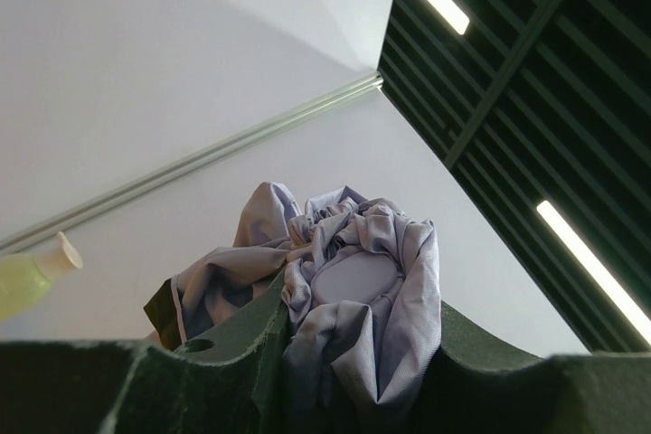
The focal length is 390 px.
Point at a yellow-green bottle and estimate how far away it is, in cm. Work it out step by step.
Pixel: (7, 284)
Edges: (3, 257), (27, 307)
Apparent size = sqrt((27 - 3)^2 + (307 - 257)^2) = 55 px
True size ≈ 8.1 cm
Distance = focal length * true size / apparent size = 390 * 8.1 / 55 = 57.4 cm
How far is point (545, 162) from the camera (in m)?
2.078
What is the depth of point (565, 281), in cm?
237.7
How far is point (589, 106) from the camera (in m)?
1.729
